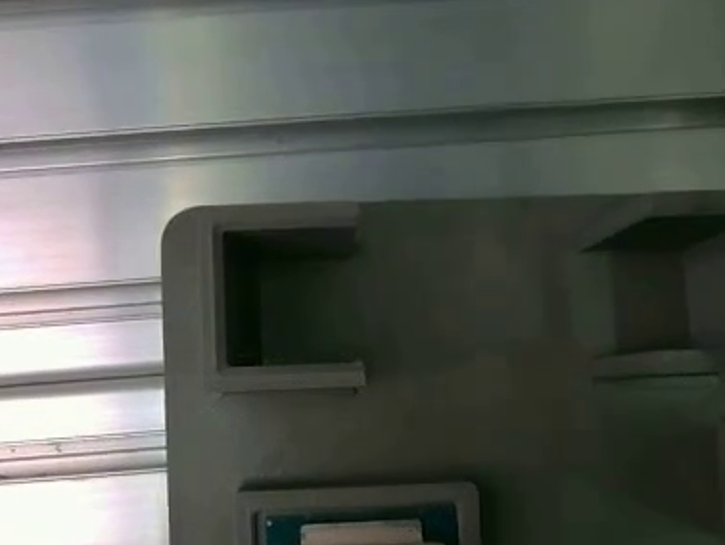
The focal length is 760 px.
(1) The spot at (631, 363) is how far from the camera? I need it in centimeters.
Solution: around 17.5 centimeters
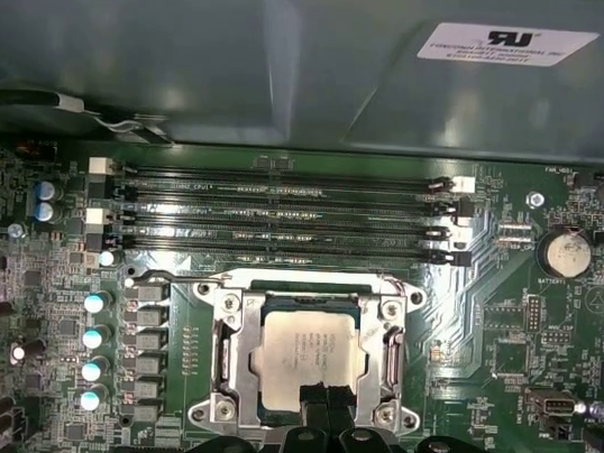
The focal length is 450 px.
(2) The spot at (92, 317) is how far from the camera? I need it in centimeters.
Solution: around 19.5 centimeters
